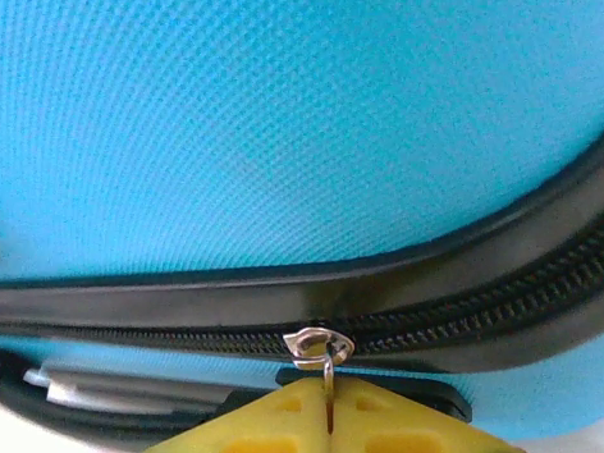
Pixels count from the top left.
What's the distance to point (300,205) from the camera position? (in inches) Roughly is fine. The depth is 3 in.
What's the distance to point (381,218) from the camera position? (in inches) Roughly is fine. The depth is 3 in.
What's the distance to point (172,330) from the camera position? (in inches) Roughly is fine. The depth is 4 in.
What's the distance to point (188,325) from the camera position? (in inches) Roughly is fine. The depth is 4 in.
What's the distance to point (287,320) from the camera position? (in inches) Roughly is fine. The depth is 4 in.
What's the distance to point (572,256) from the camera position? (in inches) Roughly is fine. The depth is 3 in.
